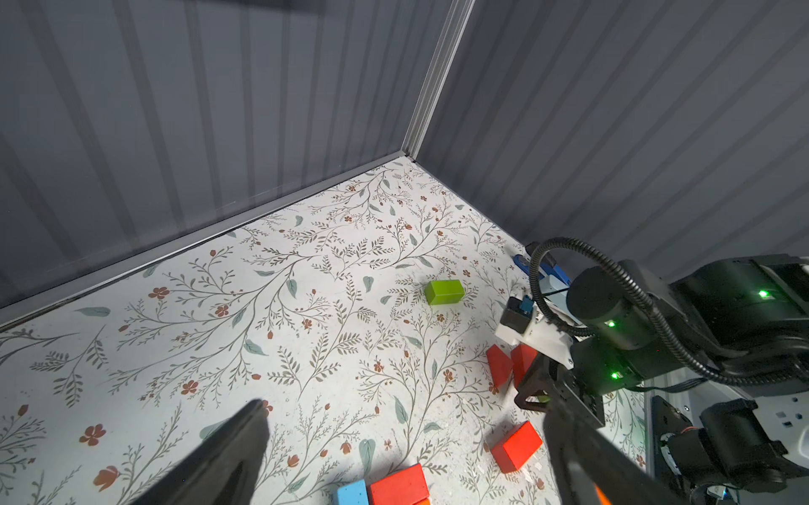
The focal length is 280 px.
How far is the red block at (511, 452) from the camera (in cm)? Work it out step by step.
Actual size ≈ 6.5 cm
Edge pixels: (498, 465), (535, 430)
Size in the image = √((535 - 498)² + (465 - 430)²) = 51 px
Distance from the camera = focal length · actual size / size in the image = 280 · 6.5 / 51 = 35.7 cm
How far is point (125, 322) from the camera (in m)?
0.32
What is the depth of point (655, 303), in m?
0.24
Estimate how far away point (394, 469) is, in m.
0.32
